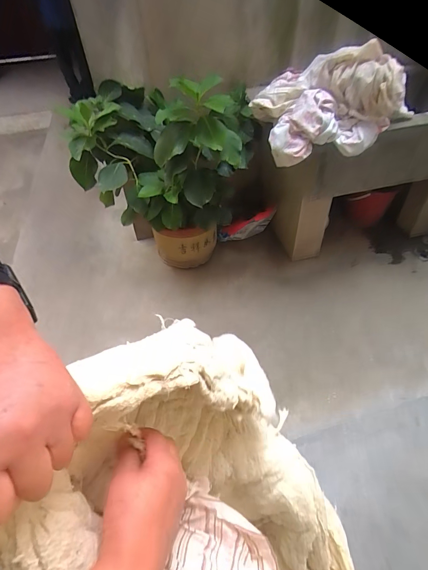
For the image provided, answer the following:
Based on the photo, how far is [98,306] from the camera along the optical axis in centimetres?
193.0

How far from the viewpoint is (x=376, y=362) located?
1.43 meters

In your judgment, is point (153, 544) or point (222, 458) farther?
point (222, 458)

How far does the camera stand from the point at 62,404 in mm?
236

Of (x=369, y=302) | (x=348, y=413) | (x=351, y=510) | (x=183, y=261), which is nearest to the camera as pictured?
(x=351, y=510)

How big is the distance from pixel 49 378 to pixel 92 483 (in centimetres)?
19.6

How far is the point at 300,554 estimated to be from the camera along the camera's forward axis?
600 mm

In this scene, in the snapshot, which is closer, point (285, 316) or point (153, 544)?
point (153, 544)

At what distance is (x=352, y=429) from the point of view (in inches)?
45.45

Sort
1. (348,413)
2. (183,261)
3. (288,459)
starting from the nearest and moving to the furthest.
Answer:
(288,459) → (348,413) → (183,261)

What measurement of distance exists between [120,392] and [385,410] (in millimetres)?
1220

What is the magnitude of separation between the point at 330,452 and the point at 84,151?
151.6 centimetres

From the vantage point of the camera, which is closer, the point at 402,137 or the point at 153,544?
the point at 153,544

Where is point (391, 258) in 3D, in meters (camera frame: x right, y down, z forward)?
(1.019, -0.152, 1.830)

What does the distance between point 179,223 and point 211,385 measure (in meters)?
1.17

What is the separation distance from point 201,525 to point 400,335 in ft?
4.37

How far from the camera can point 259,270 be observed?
1913 mm

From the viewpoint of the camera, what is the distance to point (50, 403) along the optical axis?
0.23m

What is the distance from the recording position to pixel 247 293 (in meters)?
1.85

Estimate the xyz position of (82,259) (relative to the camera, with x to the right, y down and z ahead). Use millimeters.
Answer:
(-891, -172, 2155)

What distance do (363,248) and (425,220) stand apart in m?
0.44

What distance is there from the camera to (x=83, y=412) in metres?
0.25

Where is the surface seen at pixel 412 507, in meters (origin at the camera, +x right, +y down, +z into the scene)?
(0.621, 0.699, 0.997)
